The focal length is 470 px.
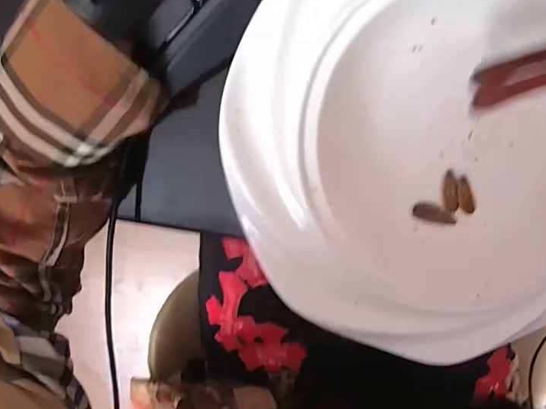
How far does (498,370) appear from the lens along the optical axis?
1.317 ft

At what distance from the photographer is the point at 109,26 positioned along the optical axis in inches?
6.12

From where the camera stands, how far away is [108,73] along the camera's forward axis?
0.165 metres

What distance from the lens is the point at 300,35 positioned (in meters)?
0.172

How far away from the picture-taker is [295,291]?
0.205 m

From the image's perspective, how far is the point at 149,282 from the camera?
1.096 m

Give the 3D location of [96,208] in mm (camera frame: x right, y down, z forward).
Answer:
(-85, 3, 214)

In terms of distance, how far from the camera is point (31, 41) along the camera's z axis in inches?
6.04

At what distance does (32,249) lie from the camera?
0.196 m

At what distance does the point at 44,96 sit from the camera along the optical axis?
16.4 centimetres
